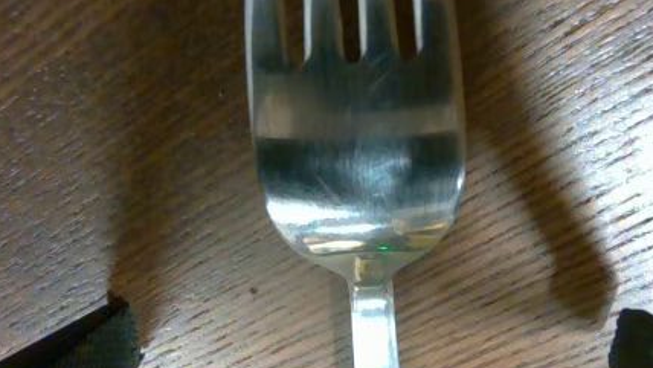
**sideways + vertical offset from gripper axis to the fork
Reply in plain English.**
It needs 0.1in left and 1.8in up.

